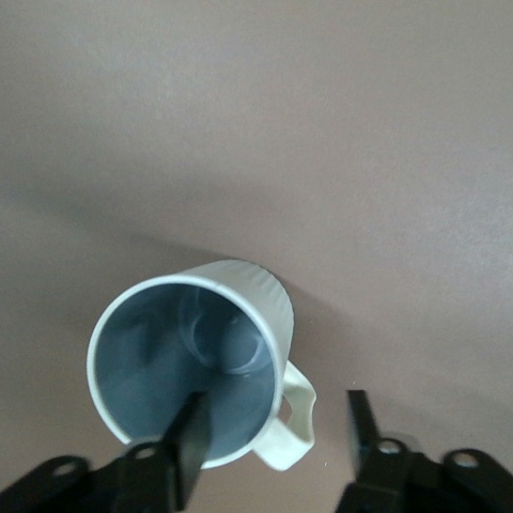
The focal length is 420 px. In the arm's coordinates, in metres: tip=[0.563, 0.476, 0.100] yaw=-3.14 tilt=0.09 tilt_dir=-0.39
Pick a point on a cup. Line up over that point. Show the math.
Cup: pixel (202, 362)
Going straight down, the gripper lands at: (280, 402)
Error right in the picture ≈ -0.057 m
Error up in the picture ≈ -0.009 m (as if seen from straight overhead; perspective puts the point's pixel above the landing spot)
Picture right, in the arm's axes = (cos(yaw), sin(yaw)) = (cos(-3.14), sin(-3.14)) = (-1.000, -0.002)
Picture up, in the arm's axes = (-sin(yaw), cos(yaw)) = (0.002, -1.000)
Move = error right · picture right + error up · picture up = -0.057 · (-1.000, -0.002) + (-0.009) · (0.002, -1.000) = (0.057, 0.009) m
New position = tip + move = (0.563, 0.476) + (0.057, 0.009) = (0.620, 0.485) m
Length of the move = √(0.057² + 0.009²) = 0.058 m
Lined up already (within 0.02 m)? 0.058 ≥ 0.02, so no
